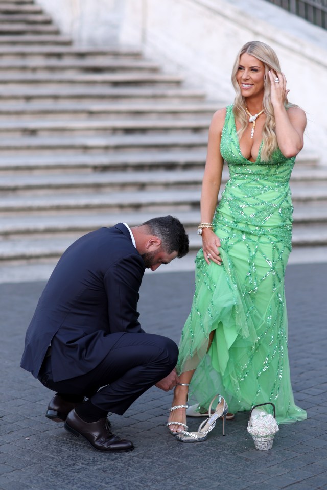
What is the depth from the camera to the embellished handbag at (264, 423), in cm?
720.8
